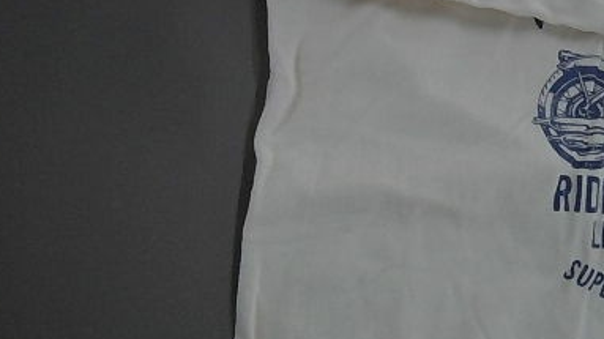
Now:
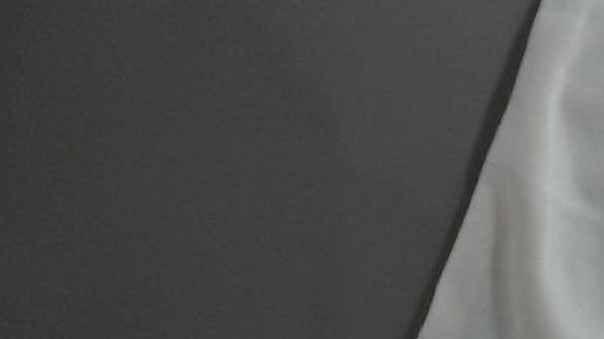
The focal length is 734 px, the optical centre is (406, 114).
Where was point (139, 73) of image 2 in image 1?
out of view
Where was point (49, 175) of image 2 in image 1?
out of view
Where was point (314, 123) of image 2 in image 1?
out of view
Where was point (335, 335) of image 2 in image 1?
out of view
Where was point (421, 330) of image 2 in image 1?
out of view
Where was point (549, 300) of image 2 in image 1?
out of view
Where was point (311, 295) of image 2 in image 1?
out of view
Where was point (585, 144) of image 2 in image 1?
out of view
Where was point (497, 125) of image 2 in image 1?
out of view
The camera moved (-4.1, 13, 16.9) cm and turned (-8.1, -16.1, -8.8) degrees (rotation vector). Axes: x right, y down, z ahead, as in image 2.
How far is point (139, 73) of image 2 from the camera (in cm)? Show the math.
Match in image 1: out of view, so can't triangulate
Depth by eye ~ 14.1 cm
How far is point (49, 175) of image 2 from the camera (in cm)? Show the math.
Match in image 1: out of view, so can't triangulate
Depth by eye ~ 14.2 cm
